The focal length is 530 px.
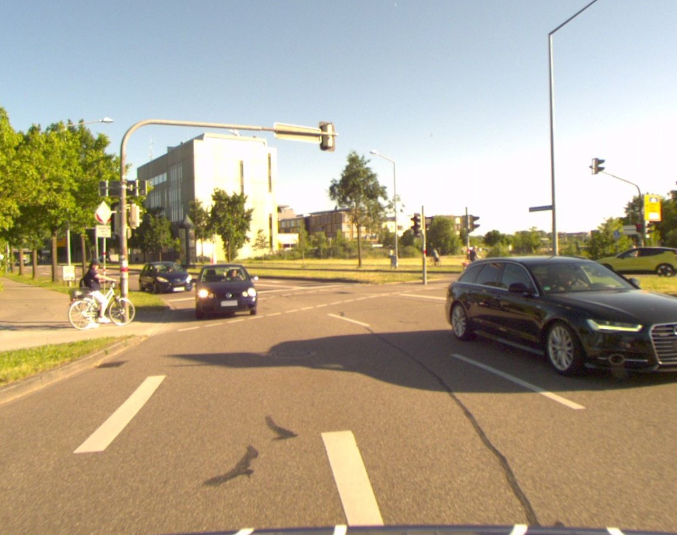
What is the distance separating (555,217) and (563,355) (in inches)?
576

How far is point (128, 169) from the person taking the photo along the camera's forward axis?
26.9 meters

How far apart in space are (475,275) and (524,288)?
877 millimetres

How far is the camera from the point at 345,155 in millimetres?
51291

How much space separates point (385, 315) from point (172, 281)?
14.0 meters

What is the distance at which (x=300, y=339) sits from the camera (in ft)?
35.7

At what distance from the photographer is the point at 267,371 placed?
8066 millimetres

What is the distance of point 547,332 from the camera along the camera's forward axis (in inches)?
271

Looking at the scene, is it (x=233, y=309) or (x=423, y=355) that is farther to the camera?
(x=233, y=309)

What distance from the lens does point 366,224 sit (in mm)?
50855

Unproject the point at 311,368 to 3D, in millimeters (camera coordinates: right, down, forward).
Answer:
(-403, 1547, 8217)

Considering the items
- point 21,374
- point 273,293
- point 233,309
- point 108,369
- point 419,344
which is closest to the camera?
point 21,374

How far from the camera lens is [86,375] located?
27.6 ft

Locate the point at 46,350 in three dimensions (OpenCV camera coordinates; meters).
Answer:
(-5.45, 1.54, 10.02)

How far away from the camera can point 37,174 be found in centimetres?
2466

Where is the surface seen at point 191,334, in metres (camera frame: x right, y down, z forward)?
(-3.39, 1.54, 12.37)

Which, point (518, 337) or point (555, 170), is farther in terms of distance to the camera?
point (555, 170)

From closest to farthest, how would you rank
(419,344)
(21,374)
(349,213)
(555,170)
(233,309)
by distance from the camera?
(21,374) < (419,344) < (233,309) < (555,170) < (349,213)

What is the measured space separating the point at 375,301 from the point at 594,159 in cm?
1630

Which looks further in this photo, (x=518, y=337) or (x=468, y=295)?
(x=468, y=295)

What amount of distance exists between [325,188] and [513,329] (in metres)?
43.1

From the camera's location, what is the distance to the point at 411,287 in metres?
23.0

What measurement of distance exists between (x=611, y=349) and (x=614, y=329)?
0.81ft
